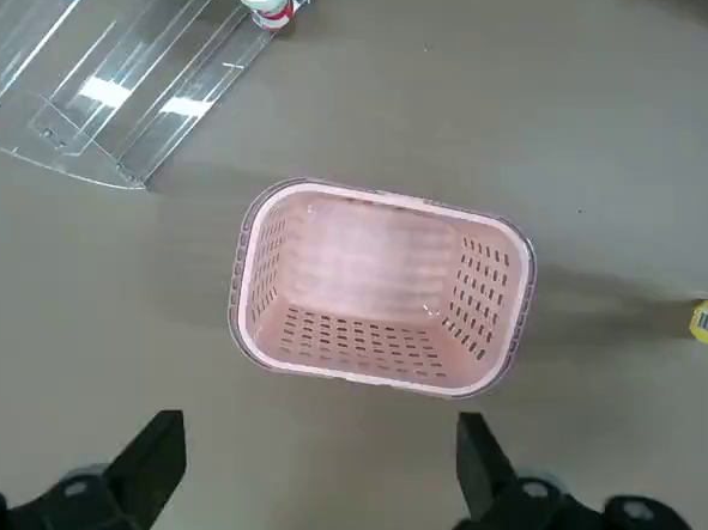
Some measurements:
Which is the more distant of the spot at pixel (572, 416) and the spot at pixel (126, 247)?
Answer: The spot at pixel (572, 416)
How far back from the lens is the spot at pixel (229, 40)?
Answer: About 56.7 cm
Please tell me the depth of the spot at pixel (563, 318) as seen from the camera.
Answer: About 67.7 cm
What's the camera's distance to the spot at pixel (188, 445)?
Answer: About 67.4 cm
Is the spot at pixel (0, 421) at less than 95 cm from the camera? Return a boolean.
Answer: True
